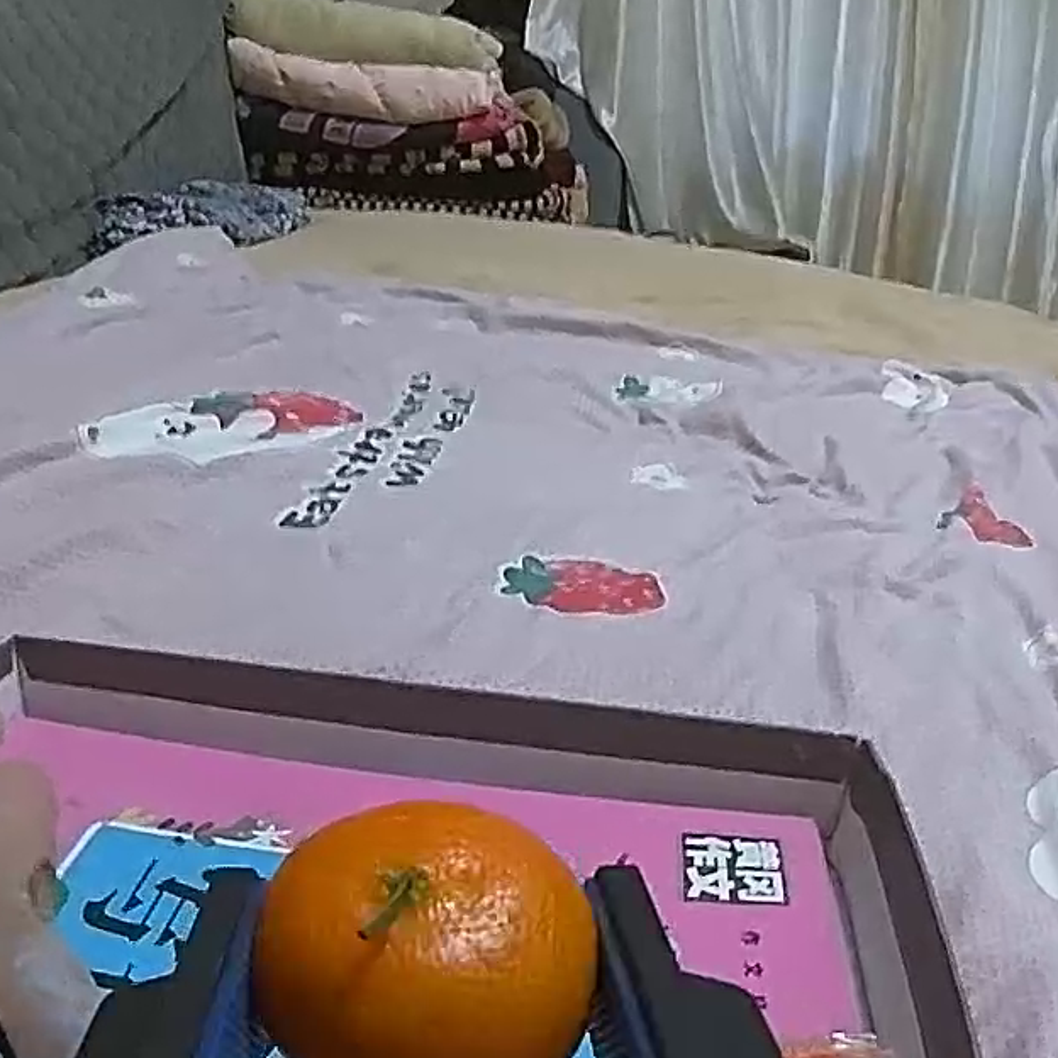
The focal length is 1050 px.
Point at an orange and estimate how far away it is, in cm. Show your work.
Location: (419, 938)
Edges: (255, 942), (591, 984)
Apparent size = sqrt((591 - 255)^2 + (984 - 942)^2) = 339 px
True size ≈ 3.4 cm
Depth = focal length * true size / apparent size = 1050 * 3.4 / 339 = 10.5 cm
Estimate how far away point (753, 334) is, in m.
0.973
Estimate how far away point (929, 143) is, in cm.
226.8
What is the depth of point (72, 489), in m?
0.528
